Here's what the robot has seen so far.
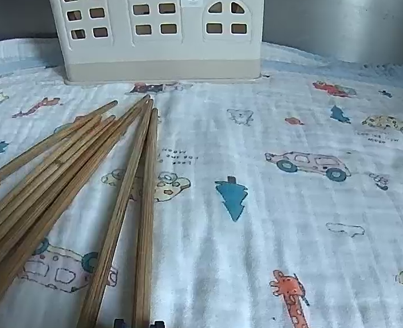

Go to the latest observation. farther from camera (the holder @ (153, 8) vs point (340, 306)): holder @ (153, 8)
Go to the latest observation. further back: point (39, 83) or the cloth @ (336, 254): point (39, 83)
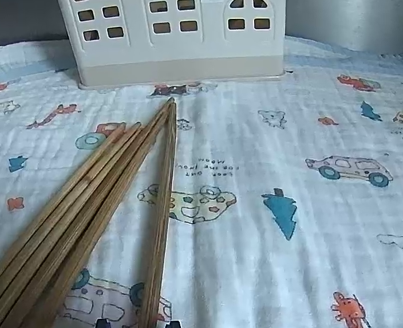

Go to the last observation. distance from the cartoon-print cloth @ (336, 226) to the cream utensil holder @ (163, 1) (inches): 8.3
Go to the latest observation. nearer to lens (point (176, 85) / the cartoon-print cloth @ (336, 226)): cartoon-print cloth @ (336, 226)
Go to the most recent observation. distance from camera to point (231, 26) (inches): 11.1
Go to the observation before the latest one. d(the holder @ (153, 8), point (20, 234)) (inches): 8.6
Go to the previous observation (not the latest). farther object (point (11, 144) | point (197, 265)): point (11, 144)
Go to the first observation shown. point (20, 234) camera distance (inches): 6.3
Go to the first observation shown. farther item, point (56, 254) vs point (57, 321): point (56, 254)
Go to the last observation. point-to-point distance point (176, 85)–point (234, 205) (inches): 6.1
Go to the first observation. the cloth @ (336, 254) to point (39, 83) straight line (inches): 12.6
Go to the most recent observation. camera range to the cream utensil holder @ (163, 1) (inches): 10.5
